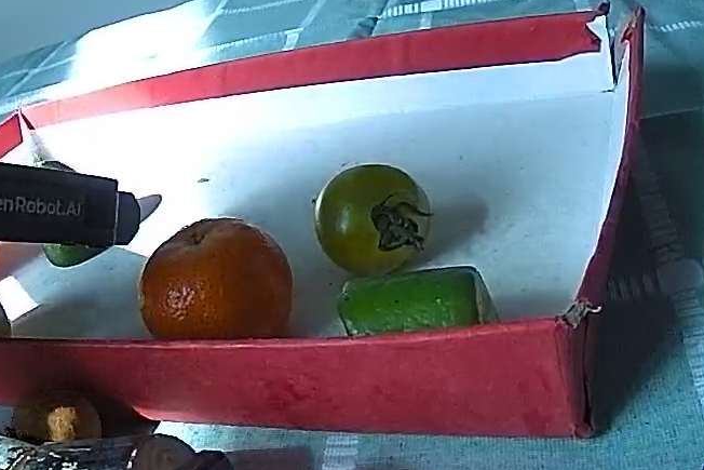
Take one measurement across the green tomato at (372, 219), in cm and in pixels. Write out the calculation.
Actual size ≈ 3.4 cm
Edge pixels: (315, 219), (431, 219)
Apparent size = 431 − 315 = 116 px
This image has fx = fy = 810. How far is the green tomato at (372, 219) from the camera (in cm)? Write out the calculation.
Distance = focal length × actual size / apparent size = 810 × 3.4 / 116 = 23.7 cm
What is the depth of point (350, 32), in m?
0.476
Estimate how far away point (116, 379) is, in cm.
19.4
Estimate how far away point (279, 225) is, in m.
0.286
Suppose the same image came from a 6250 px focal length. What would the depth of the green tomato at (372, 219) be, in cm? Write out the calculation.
Distance = focal length × actual size / apparent size = 6250 × 3.4 / 116 = 183.2 cm
